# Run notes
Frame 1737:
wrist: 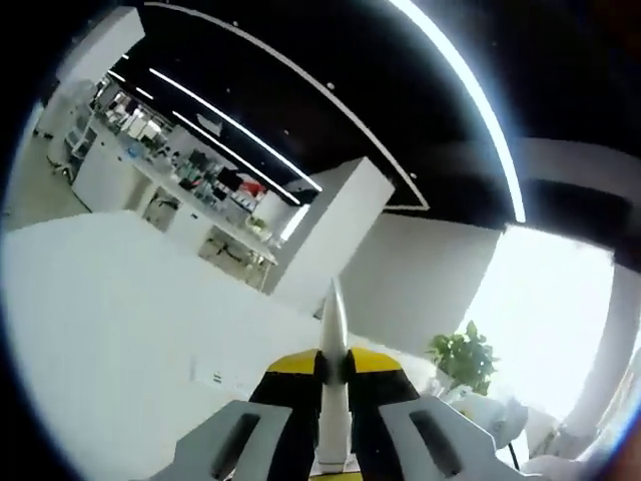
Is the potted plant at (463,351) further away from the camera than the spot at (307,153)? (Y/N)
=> N
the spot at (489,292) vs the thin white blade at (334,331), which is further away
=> The spot at (489,292)
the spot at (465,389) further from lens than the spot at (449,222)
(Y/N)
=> N
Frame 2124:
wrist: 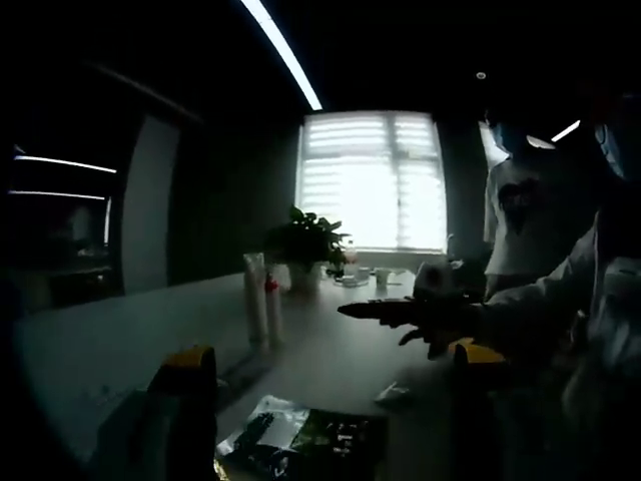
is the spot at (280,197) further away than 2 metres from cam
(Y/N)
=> Y
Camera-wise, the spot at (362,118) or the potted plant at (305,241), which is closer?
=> The potted plant at (305,241)
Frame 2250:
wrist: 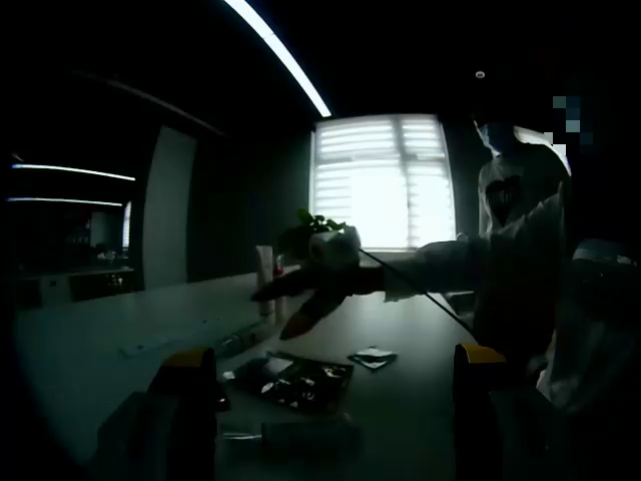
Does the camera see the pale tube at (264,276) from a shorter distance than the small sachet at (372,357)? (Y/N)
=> N
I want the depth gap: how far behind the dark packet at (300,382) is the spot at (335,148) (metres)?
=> 2.39 metres
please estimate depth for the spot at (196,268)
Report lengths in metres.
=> 2.84 metres
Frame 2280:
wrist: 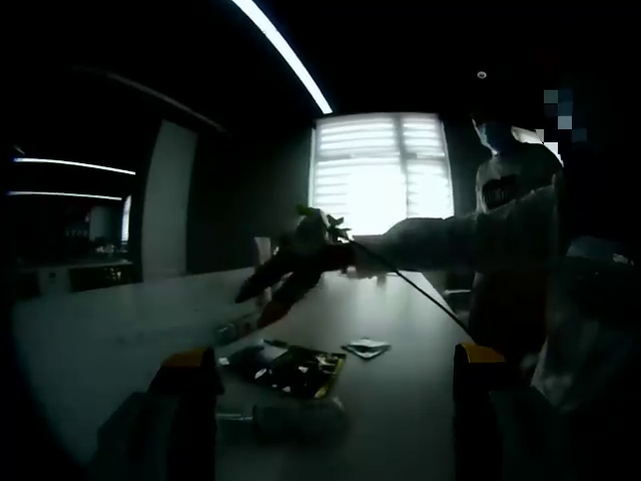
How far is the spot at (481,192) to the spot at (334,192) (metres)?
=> 2.15 metres
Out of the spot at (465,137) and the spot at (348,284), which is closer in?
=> The spot at (348,284)
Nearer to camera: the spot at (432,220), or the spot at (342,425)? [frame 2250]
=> The spot at (342,425)
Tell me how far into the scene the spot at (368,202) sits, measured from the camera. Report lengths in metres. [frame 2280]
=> 2.52 metres
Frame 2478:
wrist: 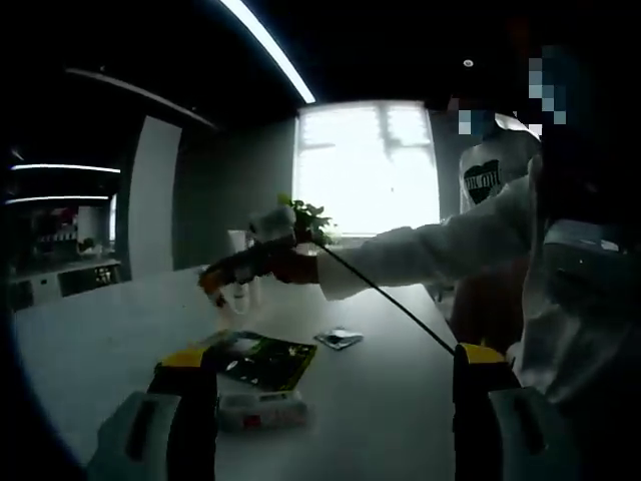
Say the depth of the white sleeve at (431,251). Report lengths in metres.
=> 0.29 metres
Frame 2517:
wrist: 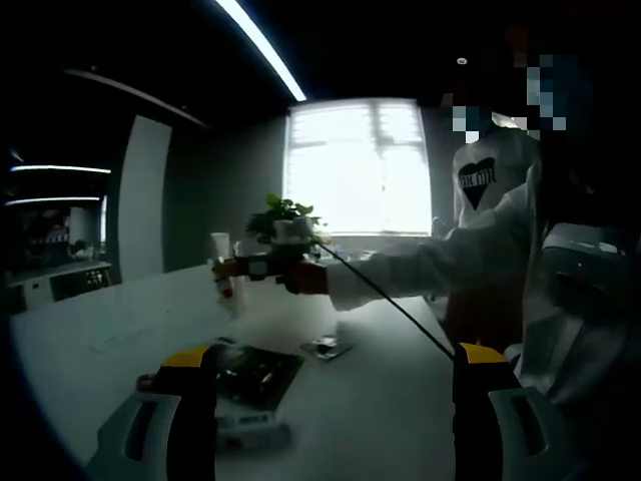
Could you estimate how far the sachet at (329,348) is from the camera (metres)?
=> 0.32 metres
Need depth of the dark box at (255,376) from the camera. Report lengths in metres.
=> 0.23 metres
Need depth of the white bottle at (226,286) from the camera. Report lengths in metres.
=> 0.36 metres
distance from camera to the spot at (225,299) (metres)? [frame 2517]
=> 0.37 metres
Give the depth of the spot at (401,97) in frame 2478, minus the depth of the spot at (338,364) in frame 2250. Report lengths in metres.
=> 1.91 metres
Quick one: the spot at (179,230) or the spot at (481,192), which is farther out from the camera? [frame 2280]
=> The spot at (179,230)
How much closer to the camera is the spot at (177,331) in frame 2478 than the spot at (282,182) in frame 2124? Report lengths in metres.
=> 2.16 metres
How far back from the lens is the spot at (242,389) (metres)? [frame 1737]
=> 0.27 metres
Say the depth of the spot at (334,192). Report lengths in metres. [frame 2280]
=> 2.65 metres
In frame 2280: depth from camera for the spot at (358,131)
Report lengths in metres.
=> 2.54 metres
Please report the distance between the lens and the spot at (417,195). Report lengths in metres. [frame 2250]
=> 2.34 metres
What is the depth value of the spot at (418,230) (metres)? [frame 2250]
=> 2.34 metres
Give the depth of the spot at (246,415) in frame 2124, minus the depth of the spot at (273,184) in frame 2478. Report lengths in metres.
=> -2.38 metres
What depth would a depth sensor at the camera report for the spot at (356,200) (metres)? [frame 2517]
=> 2.46 metres
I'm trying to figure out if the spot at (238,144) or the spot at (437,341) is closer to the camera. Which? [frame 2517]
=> The spot at (437,341)
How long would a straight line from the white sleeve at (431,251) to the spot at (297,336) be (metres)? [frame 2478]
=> 0.26 metres
